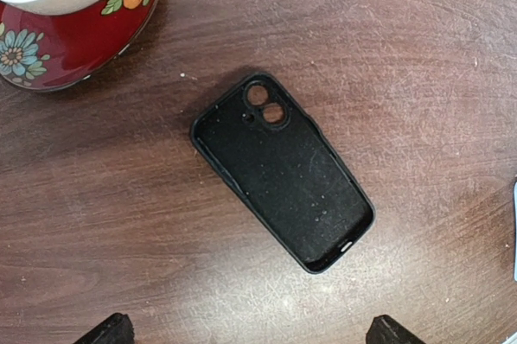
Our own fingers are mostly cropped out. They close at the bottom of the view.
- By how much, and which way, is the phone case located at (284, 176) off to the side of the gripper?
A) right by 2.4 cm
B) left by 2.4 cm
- A
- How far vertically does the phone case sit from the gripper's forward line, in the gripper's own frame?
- up by 0.4 cm
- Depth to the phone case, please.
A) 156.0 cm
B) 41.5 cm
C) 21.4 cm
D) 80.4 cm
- C
